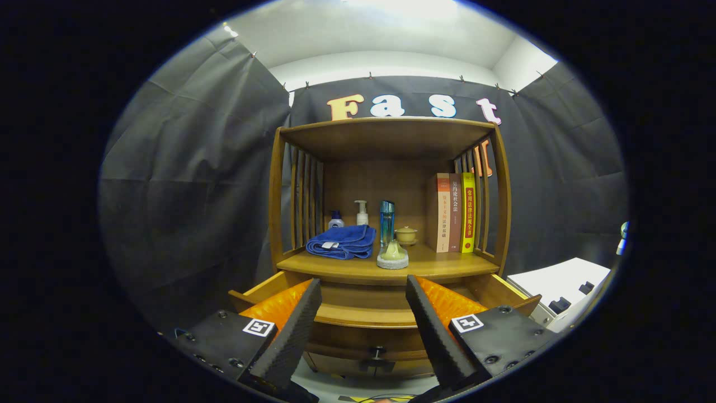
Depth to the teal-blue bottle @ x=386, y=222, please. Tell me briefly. Roughly 0.691m.
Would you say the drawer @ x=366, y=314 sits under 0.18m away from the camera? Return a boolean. False
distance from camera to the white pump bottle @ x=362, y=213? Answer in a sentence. It's roughly 0.727m from the lens.
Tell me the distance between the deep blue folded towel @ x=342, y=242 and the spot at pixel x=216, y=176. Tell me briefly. Looks like 0.679m.
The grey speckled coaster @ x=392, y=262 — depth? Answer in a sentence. Its depth is about 0.416m.
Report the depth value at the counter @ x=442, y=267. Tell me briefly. Somewhere near 0.408m.
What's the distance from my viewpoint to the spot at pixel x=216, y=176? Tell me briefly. Maybe 0.628m.
